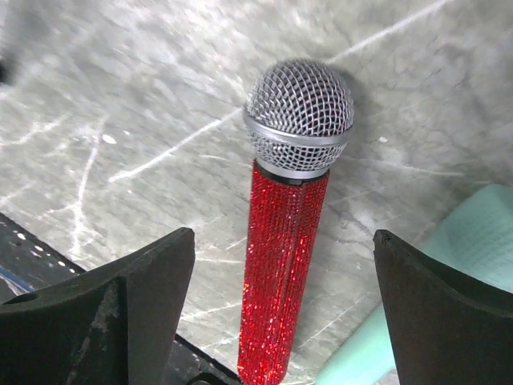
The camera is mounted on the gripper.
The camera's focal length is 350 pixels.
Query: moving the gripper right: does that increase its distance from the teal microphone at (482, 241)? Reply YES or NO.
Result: NO
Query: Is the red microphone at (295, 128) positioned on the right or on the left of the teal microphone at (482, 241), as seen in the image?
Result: left
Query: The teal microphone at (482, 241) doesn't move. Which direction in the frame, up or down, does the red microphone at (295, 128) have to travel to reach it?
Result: down
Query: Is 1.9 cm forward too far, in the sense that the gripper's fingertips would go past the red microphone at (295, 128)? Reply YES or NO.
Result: NO
